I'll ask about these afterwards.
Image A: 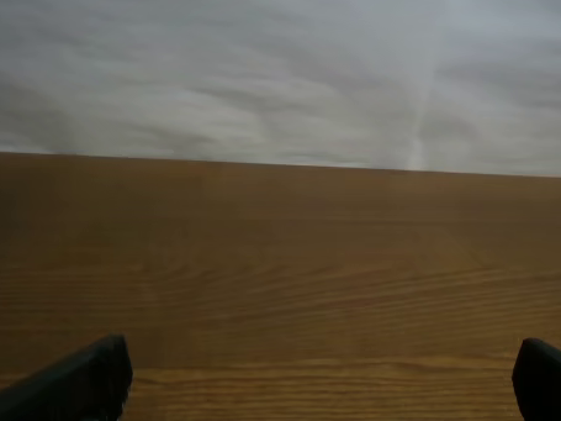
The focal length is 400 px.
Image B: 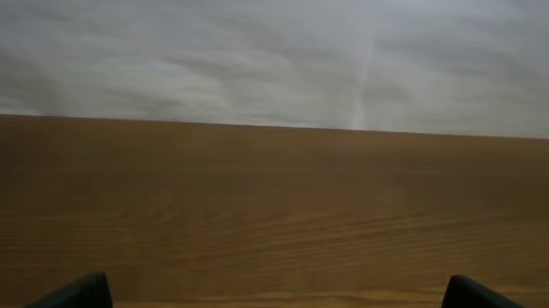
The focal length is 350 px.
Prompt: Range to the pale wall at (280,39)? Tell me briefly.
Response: The depth of the pale wall at (280,39) is 0.586 m.

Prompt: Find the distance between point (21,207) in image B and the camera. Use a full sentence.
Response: The picture puts point (21,207) in image B at a depth of 0.380 m.

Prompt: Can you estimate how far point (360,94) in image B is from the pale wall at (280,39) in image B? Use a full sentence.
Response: The distance of the pale wall at (280,39) in image B from point (360,94) in image B is about 0.182 m.

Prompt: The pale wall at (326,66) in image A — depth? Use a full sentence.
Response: From where the picture was taken, the pale wall at (326,66) in image A is about 0.576 m away.

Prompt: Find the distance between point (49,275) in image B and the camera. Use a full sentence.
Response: Measured from the camera, point (49,275) in image B is 0.303 m away.

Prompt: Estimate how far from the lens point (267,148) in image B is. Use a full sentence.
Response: Seen from the camera, point (267,148) in image B lies at a depth of 0.573 m.

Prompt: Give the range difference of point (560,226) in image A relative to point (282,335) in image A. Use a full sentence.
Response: Depth-wise, point (560,226) in image A exceeds point (282,335) in image A by 0.189 m.

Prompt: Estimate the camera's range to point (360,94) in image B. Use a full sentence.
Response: The z-distance from the camera to point (360,94) in image B is 0.651 m.

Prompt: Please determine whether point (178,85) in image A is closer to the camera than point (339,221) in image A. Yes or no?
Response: No

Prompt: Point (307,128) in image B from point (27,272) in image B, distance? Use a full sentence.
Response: The distance from point (307,128) in image B to point (27,272) in image B is 0.487 m.

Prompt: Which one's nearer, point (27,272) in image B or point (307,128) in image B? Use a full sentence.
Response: Weighing point (27,272) in image B against point (307,128) in image B for camera distance, the nearer is point (27,272) in image B.

